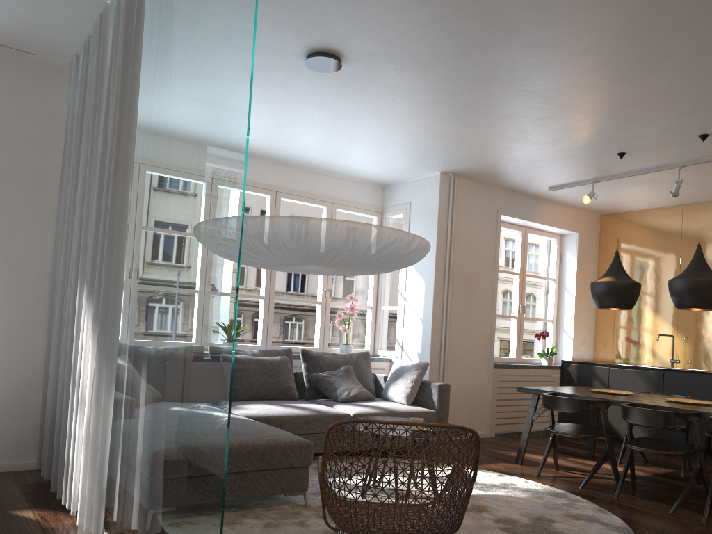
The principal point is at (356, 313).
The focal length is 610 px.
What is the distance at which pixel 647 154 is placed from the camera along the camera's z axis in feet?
17.8

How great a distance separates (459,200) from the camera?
6.54 meters

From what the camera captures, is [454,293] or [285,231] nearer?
[285,231]

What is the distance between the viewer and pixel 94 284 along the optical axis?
125 inches

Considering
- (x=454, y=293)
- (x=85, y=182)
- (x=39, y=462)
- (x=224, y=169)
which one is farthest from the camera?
(x=454, y=293)

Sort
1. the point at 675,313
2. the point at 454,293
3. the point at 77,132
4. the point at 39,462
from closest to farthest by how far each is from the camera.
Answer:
1. the point at 77,132
2. the point at 39,462
3. the point at 454,293
4. the point at 675,313

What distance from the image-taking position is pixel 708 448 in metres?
5.20

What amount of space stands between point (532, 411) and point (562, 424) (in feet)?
0.97

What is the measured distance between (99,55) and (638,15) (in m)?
2.90

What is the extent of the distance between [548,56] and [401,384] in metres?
3.12

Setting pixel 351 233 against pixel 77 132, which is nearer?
pixel 351 233

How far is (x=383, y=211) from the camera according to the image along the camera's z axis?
7116mm

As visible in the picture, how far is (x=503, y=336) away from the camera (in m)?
50.8

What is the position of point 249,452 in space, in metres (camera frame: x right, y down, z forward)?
(-0.59, 0.78, 3.44)

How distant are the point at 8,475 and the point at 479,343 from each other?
181 inches

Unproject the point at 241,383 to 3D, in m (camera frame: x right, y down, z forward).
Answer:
(-0.96, 0.59, 5.19)

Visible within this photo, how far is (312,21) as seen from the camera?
343 cm

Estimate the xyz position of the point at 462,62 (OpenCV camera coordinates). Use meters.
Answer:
(0.66, -1.56, 3.84)

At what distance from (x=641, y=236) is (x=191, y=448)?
687cm

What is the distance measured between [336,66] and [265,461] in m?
2.48

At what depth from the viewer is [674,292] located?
480cm

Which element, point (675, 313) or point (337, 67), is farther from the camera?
point (675, 313)

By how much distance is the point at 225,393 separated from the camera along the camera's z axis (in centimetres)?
200
